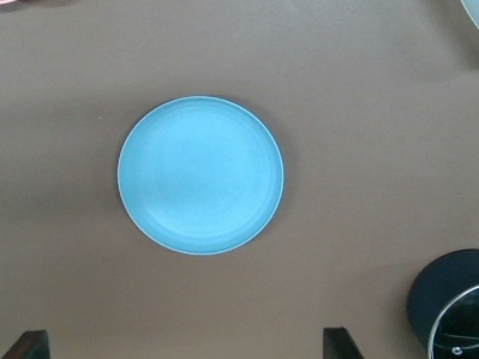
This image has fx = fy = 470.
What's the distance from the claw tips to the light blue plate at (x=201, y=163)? 42.0 centimeters.
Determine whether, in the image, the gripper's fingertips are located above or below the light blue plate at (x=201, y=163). Below.
